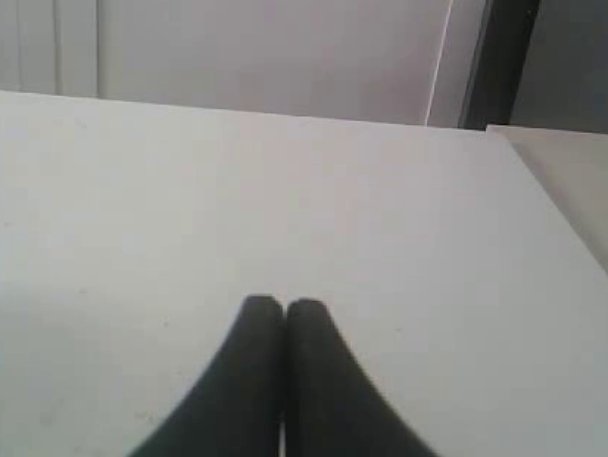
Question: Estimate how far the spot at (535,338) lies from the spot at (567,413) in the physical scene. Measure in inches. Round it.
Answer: Around 2 inches.

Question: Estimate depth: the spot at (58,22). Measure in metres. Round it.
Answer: 0.75 metres from the camera.

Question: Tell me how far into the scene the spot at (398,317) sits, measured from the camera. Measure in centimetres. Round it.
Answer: The depth is 44 centimetres.

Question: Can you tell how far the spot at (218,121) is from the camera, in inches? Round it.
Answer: I'd say 26 inches.

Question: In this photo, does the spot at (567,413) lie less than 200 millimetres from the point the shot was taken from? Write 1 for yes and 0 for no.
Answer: 0

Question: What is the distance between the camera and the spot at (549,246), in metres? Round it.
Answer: About 0.52 metres.

